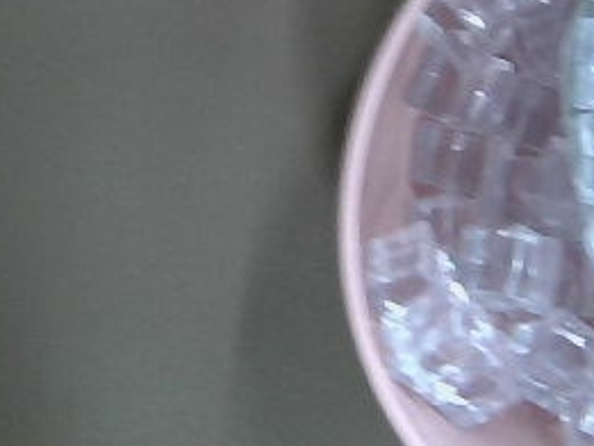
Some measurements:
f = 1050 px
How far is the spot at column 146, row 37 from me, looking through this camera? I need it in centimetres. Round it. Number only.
33

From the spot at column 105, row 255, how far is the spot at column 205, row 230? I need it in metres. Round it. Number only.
0.03

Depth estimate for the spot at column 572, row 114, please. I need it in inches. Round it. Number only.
11

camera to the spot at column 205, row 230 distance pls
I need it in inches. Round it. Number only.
14

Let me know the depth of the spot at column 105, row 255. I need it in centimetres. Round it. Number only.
34

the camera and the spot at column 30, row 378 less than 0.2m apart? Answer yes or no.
No.

